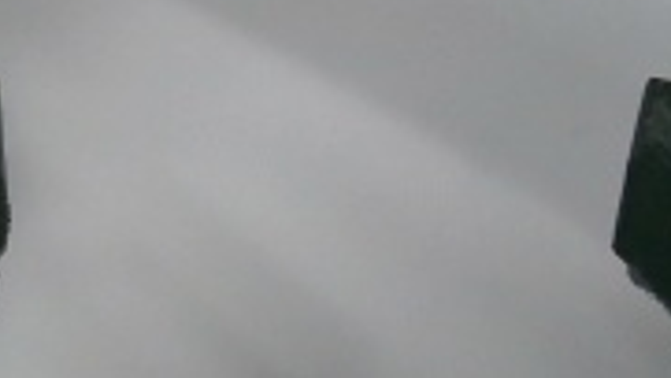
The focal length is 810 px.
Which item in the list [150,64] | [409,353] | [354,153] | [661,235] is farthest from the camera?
[150,64]

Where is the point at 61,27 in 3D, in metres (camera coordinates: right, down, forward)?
(-0.095, -0.055, 0.265)

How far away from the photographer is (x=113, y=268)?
20.5cm

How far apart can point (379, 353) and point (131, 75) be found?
0.119 m

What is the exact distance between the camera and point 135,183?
0.221 meters

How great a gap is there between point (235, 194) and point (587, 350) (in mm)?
91

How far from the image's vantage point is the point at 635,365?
0.578 feet

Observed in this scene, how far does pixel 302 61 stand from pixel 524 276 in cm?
9.1

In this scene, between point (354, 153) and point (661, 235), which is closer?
point (661, 235)

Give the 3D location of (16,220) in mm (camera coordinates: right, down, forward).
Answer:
(-89, 9, 219)

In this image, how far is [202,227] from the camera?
8.24 inches

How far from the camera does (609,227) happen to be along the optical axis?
0.637ft

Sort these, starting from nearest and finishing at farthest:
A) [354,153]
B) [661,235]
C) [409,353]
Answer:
[661,235]
[409,353]
[354,153]

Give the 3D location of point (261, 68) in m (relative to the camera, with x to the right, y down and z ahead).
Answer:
(-0.023, -0.036, 0.239)

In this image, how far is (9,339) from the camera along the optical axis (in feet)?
0.648

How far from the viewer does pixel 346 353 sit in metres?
0.185

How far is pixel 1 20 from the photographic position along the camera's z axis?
0.272 metres

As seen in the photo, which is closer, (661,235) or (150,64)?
(661,235)

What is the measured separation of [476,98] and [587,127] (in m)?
0.029

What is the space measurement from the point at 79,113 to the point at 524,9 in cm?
13.6

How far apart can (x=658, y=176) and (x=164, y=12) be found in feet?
0.654

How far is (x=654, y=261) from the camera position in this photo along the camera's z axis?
9.7 cm

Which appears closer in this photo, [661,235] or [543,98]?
[661,235]
